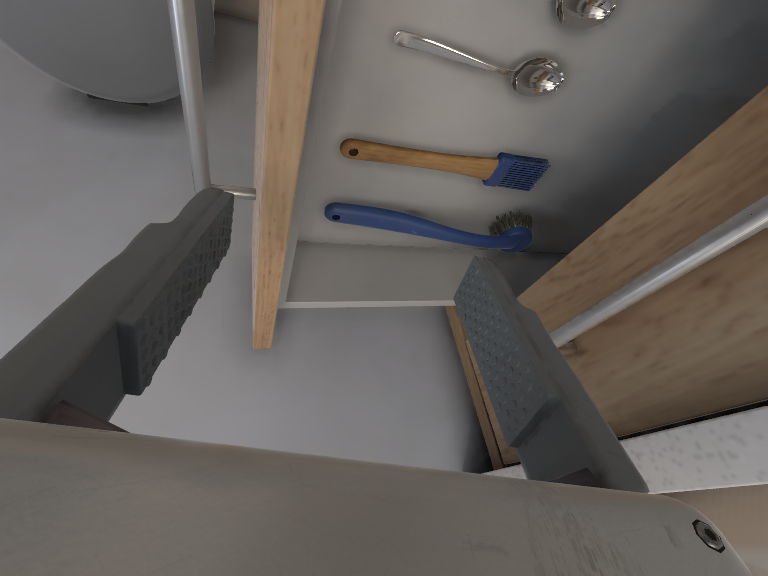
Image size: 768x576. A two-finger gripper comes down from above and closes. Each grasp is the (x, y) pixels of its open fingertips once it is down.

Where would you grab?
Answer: [[440, 175], [459, 141]]

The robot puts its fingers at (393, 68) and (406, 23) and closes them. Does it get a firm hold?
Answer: No

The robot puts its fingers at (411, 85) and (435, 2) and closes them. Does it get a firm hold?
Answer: No

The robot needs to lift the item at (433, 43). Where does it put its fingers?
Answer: [[464, 77], [482, 35]]

